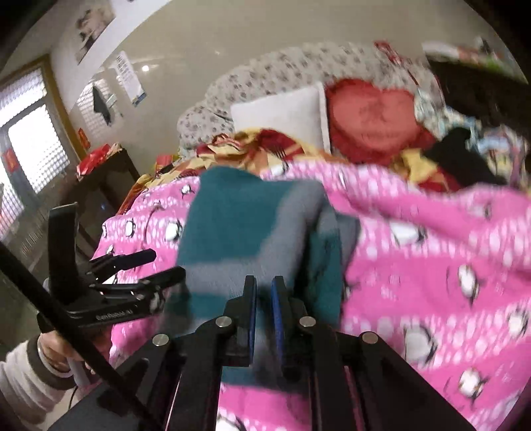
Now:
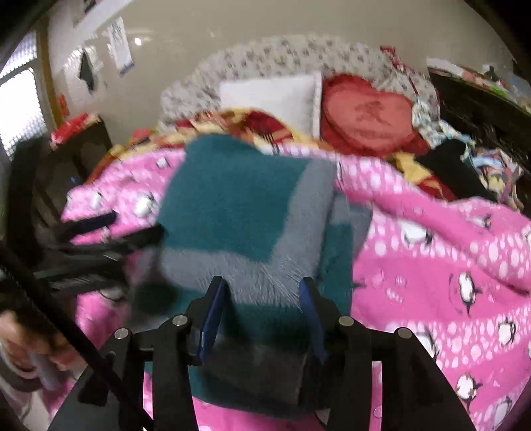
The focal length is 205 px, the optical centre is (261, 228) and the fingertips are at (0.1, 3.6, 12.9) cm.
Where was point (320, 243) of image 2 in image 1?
[301, 254]
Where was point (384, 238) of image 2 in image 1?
[375, 242]
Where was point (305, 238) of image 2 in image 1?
[289, 250]
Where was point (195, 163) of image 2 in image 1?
[208, 192]
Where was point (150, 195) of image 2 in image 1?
[177, 221]
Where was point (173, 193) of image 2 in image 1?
[191, 221]
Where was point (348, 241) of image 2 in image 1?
[336, 249]
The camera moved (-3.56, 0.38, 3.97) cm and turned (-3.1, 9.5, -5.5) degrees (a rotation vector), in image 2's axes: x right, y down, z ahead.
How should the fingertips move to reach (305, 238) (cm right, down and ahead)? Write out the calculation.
Same point in image 1: (289, 250)
Lens distortion: small
Corrected for the turn = (289, 250) rotated by (3.1, -9.5, 5.5) degrees = (253, 240)
Shift in x = 253 − 305 = -52 px
Pixels from centre = 253 − 261 = -8 px
Depth = (focal length × move right − pixels from centre × move ahead) / shift = (205 × (-3.56) − (-8) × 3.97) / (-52) = (-729.8 − (-31.76)) / (-52) = -698.04 / (-52) = 13.4 cm
Right of the camera = (x − centre x) × depth / focal length = (305 − 261) × 13.4 / 205 = 2.9 cm
Down from the camera = (y − centre y) × depth / focal length = (238 − 228) × 13.4 / 205 = 0.7 cm
Offset = (right, down, depth) − fingertips = (2.9, 0.7, 13.4) − (0.1, 3.6, 12.9) = (2.8, -2.9, 0.5) cm
Is that point where the fingertips would close? no
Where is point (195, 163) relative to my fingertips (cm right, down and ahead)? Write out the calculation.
Same point in image 1: (208, 192)
Lens distortion: too large to triangulate
Depth by eye ≈ 20.0 cm
Right of the camera ≈ -6.9 cm
Down from the camera ≈ -6.9 cm
Offset = (right, down, depth) − fingertips = (-6.9, -6.9, 20.0) − (0.1, 3.6, 12.9) = (-7.0, -10.5, 7.1) cm
Is that point where the fingertips would close? no
